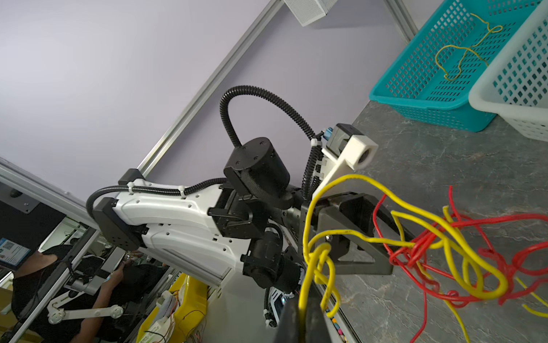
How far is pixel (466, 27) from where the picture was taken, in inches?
21.3 inches
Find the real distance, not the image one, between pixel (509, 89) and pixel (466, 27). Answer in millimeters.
329 millimeters
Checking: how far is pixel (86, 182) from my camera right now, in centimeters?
69.2 centimeters
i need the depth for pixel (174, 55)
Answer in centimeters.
66.5 centimeters
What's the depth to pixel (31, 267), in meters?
1.235 meters
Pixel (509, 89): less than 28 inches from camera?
yes
